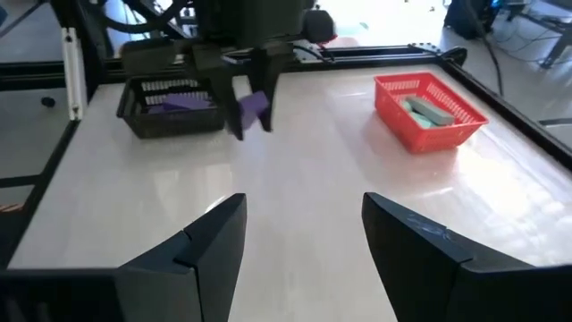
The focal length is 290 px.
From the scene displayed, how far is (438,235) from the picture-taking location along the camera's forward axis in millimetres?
71

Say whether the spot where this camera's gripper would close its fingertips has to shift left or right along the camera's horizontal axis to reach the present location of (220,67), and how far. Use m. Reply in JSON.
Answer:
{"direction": "left", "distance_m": 0.058}

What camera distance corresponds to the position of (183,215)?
1.122ft

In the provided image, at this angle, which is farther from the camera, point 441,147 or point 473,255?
point 441,147

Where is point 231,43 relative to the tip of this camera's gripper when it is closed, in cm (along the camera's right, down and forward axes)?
(-5.0, -10.6, 11.1)

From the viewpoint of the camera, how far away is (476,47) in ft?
9.065

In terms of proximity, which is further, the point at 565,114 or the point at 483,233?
the point at 565,114

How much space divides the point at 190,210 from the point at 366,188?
0.224m

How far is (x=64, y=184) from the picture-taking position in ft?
1.212

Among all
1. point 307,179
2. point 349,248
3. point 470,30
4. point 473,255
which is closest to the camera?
point 473,255

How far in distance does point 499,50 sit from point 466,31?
35.6 centimetres

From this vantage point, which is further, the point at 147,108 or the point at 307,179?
the point at 147,108

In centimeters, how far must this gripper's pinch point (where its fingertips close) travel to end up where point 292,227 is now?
23.3

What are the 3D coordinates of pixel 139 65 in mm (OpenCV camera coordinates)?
(-95, -61, 190)

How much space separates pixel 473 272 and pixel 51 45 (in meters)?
3.184

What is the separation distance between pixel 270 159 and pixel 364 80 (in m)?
0.302

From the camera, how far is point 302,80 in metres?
0.586

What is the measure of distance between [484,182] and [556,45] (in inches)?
122.01

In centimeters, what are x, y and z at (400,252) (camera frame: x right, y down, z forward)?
(3.2, 2.6, 8.0)

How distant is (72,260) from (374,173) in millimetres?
369

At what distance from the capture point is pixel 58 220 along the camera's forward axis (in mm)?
330

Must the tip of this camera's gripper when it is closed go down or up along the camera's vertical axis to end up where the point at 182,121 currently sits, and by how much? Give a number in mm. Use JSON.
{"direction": "up", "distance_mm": 73}

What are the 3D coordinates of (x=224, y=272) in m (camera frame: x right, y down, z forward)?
(-0.016, 0.031, 0.078)

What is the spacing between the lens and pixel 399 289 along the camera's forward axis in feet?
0.267

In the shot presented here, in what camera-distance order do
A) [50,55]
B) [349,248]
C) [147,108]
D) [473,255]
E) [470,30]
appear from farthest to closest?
1. [470,30]
2. [50,55]
3. [147,108]
4. [349,248]
5. [473,255]

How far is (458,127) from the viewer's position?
15.59 inches

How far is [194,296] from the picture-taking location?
2.30 inches
